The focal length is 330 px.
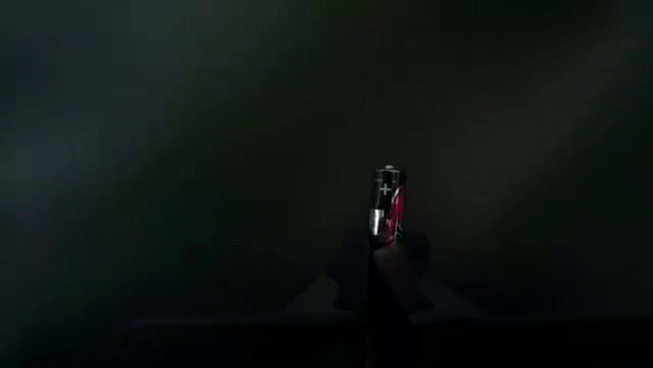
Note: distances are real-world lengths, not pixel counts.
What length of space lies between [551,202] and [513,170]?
0.059ft

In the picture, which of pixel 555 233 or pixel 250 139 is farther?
pixel 250 139

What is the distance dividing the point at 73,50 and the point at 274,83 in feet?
0.37

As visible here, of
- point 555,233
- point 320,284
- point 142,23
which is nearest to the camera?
point 320,284

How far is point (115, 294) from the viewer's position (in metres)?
0.14

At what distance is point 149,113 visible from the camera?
0.512ft

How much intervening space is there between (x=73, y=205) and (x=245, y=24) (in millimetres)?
118

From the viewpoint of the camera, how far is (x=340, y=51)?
0.480ft

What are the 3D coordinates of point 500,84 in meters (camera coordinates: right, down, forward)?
(0.070, -0.042, 0.134)

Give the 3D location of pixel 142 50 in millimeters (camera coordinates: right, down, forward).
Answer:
(-92, -67, 162)

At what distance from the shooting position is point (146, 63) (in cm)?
16.1

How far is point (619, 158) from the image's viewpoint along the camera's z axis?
0.12 metres

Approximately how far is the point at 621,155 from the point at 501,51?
60mm

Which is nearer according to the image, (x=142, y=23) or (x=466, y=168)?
(x=466, y=168)

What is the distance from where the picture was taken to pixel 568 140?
0.13 metres

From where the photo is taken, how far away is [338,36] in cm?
14.8

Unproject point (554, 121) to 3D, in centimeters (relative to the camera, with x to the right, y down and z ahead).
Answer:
(8.8, -2.6, 12.8)

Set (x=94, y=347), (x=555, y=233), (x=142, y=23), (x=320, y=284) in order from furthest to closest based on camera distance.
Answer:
(x=142, y=23) > (x=94, y=347) > (x=555, y=233) > (x=320, y=284)

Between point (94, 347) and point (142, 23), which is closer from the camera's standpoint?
point (94, 347)

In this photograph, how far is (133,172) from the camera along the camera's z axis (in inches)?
6.00

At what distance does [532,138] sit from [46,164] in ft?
0.72

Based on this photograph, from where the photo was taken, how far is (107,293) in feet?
0.47

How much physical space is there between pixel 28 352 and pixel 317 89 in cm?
17.4
